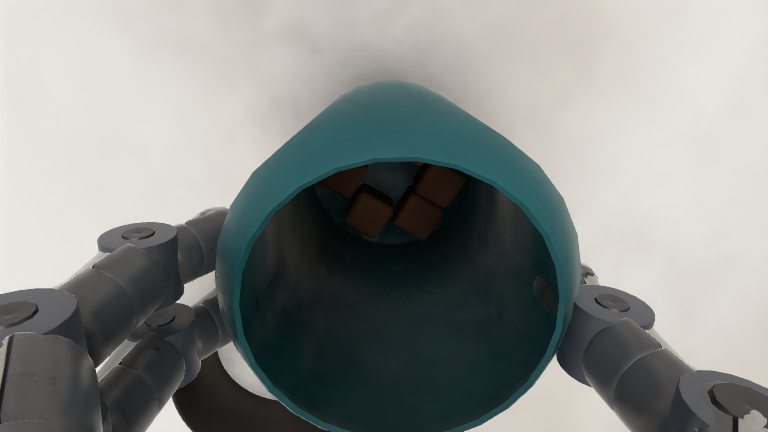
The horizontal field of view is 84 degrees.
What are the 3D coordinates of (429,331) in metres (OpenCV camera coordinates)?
(0.017, 0.043, 0.159)

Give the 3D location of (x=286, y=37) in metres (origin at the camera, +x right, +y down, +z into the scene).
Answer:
(-0.052, -0.095, 0.230)

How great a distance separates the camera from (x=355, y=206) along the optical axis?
211mm

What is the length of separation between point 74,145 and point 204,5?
0.112 metres

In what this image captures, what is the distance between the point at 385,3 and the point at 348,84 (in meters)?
0.045

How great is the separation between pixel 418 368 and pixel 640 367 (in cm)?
7.3

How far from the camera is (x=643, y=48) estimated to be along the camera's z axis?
0.235 m

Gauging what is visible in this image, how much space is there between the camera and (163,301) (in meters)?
0.099

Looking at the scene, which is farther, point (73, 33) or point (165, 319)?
point (73, 33)

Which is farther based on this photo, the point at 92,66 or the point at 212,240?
the point at 92,66

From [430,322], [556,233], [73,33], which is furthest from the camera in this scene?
[73,33]

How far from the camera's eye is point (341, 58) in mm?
234

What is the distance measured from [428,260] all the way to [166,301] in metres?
0.133

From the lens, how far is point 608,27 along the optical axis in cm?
23.1

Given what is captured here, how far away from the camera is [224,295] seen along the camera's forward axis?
0.099m

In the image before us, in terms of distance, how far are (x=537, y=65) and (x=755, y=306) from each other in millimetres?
230

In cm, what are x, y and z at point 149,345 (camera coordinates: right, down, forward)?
(-5.3, 2.9, 9.7)

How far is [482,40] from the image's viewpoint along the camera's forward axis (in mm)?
232

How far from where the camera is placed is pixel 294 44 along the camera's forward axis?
0.232 metres

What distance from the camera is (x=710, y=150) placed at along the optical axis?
0.837 ft

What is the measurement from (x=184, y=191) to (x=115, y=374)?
0.623 ft

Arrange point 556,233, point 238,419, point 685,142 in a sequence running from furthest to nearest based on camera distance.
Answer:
point 238,419, point 685,142, point 556,233
